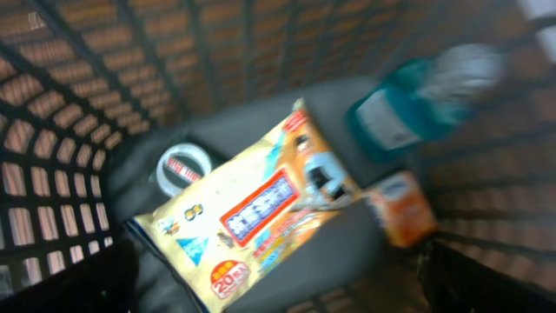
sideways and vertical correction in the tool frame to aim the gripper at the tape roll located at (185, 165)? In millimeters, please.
Left 101 mm, down 69 mm.
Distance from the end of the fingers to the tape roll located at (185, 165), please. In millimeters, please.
230 mm.
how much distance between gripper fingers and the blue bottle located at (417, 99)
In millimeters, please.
195 mm.
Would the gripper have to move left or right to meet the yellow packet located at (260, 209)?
Left.
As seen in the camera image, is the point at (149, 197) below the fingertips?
No.
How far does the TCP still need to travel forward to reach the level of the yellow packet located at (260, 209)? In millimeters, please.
166 mm.
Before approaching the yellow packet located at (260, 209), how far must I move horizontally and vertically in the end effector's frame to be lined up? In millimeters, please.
Left 20 mm, down 104 mm.
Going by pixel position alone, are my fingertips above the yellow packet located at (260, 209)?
No.
